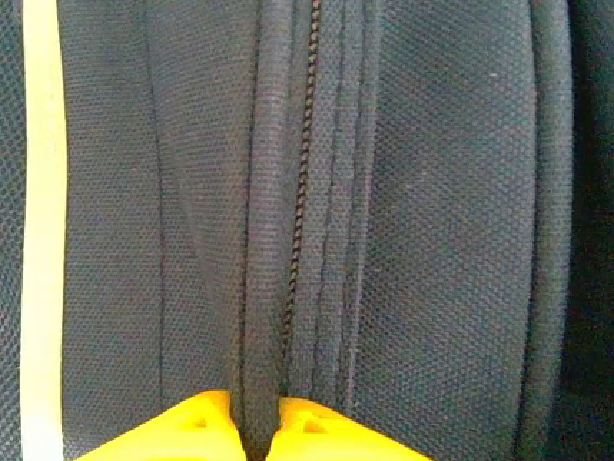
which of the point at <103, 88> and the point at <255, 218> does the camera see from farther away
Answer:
The point at <103, 88> is the more distant one.
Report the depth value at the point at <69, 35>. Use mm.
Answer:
That's 115 mm.
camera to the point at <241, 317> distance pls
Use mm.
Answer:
Looks like 81 mm.
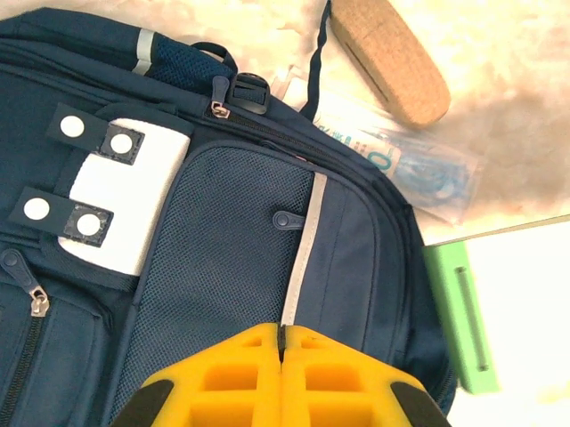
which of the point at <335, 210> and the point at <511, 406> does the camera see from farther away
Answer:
The point at <511, 406> is the more distant one.
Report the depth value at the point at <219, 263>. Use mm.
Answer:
That's 234 mm.
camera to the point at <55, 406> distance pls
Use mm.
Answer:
Looks like 215 mm.
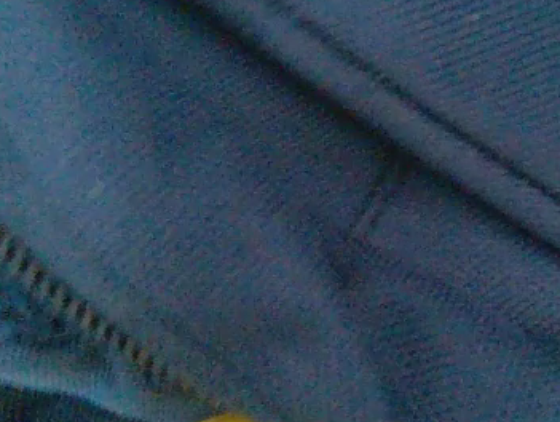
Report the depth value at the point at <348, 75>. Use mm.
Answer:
That's 55 mm.
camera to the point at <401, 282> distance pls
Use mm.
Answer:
Looks like 61 mm.
